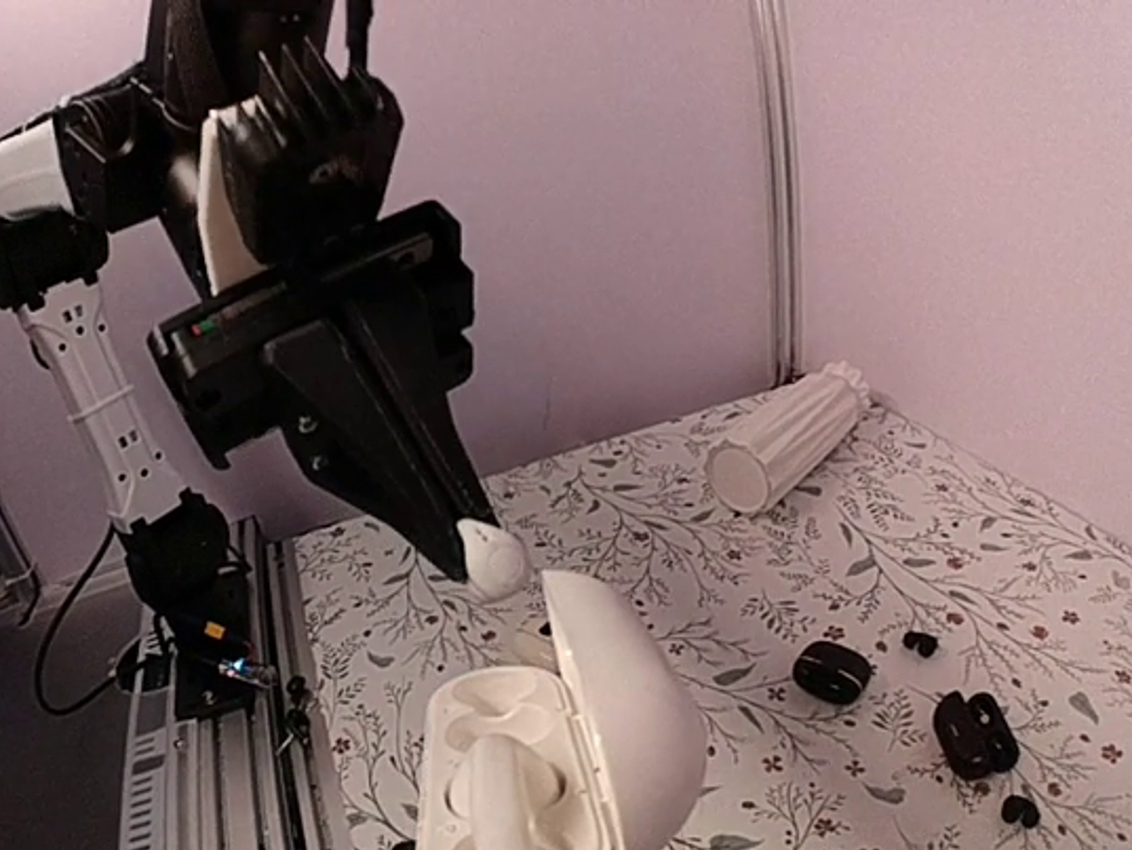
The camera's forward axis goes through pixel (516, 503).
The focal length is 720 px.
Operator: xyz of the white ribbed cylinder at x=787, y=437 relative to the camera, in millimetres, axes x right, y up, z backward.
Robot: (255, 60, -640)
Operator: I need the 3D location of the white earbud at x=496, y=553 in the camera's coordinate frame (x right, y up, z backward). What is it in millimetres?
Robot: (-5, -13, -177)
